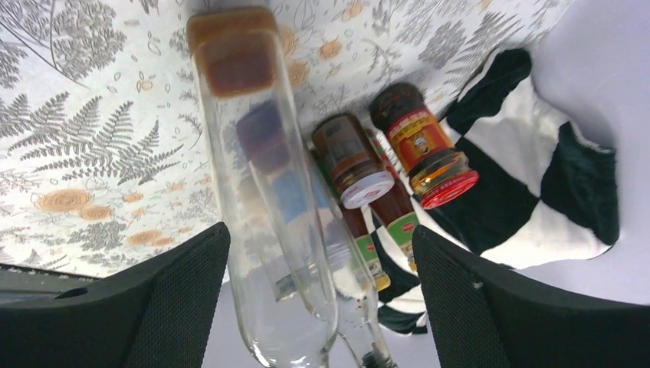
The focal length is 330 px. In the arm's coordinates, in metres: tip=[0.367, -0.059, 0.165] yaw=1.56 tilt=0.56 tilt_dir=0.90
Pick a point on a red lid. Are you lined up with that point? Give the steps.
Red lid: at (457, 184)
Where the gripper would land: (233, 52)
Offset right in the image ≈ 0.156 m
Offset up in the image ≈ -0.160 m
Image right, in the arm's axes = (cos(yaw), sin(yaw)) = (cos(1.56), sin(1.56)) = (0.011, 1.000)
Image up, in the arm's axes = (-sin(yaw), cos(yaw)) = (-1.000, 0.011)
Move = offset right · image right + offset up · image up = 0.156 · (0.011, 1.000) + (-0.160) · (-1.000, 0.011) = (0.162, 0.154) m
Goal = tip + move = (0.367, -0.059) + (0.162, 0.154) = (0.529, 0.095) m
Distance to move = √(0.162² + 0.154²) = 0.224 m
Lined up (within 0.02 m)? 0.224 ≥ 0.02, so no
